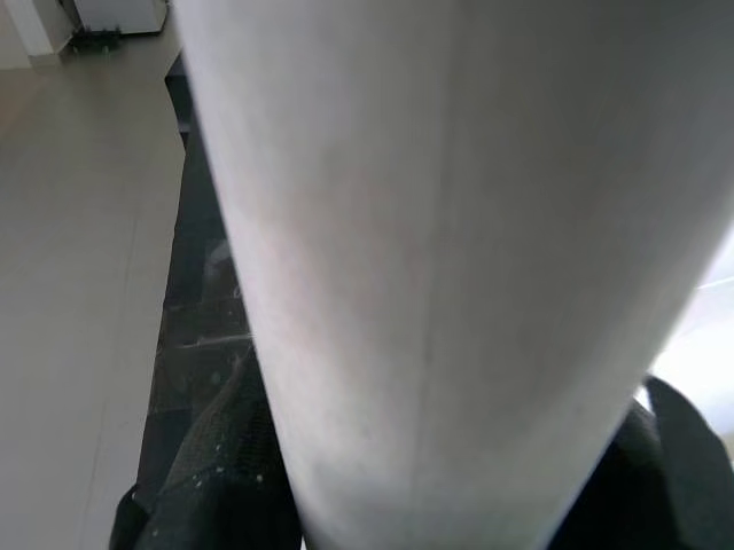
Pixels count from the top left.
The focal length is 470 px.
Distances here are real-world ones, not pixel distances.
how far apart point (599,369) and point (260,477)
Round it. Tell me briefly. Looks like 5 centimetres.
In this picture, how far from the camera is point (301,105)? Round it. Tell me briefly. Approximately 6 centimetres.
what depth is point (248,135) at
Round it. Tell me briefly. I'd estimate 6 centimetres.
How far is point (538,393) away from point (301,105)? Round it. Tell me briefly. The distance is about 5 centimetres.
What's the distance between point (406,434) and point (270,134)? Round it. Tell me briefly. It's about 5 centimetres.
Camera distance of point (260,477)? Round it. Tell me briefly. That's 7 centimetres.
